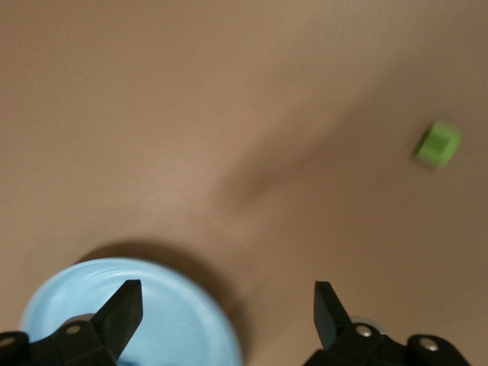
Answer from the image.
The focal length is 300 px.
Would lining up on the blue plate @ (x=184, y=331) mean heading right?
No
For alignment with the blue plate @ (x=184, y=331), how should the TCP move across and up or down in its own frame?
Left by 48 mm; down by 82 mm
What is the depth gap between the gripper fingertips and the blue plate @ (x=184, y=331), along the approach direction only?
102 mm
